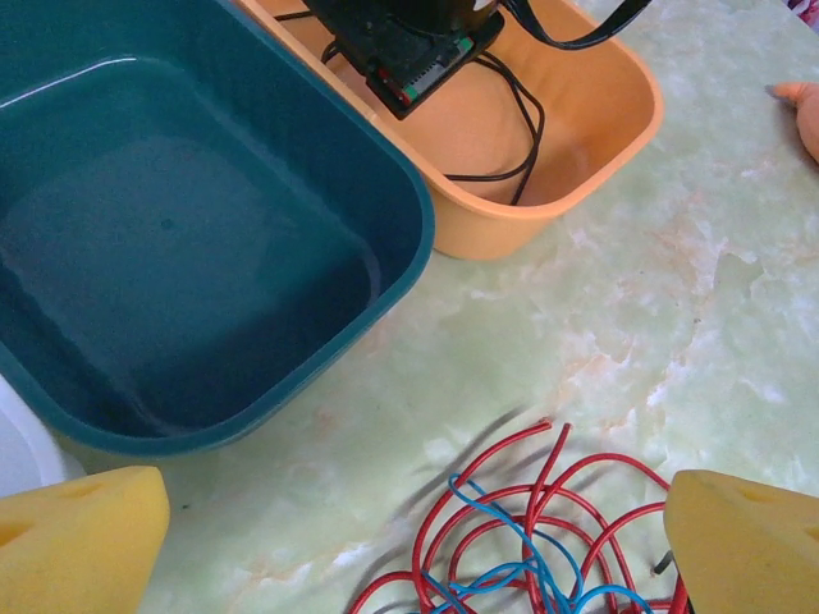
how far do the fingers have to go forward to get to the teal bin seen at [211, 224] Something like 17.5 centimeters.
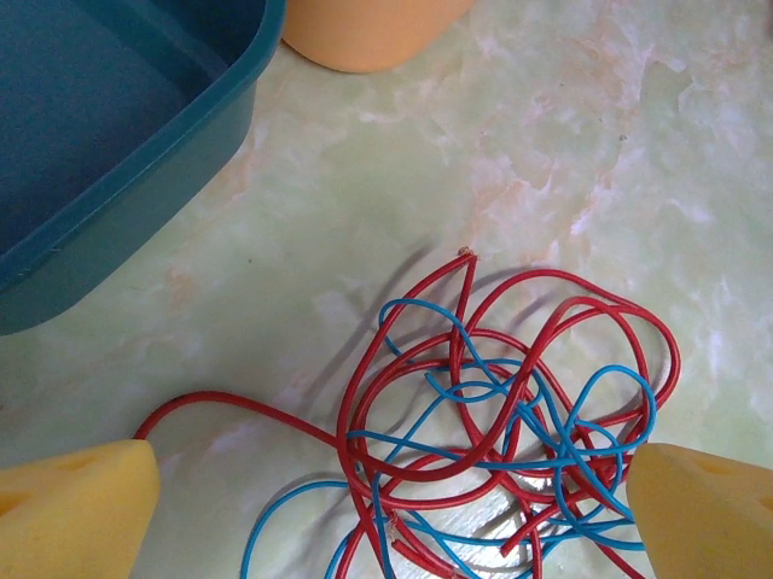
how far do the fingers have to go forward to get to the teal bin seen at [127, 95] Something like 12.1 centimeters.
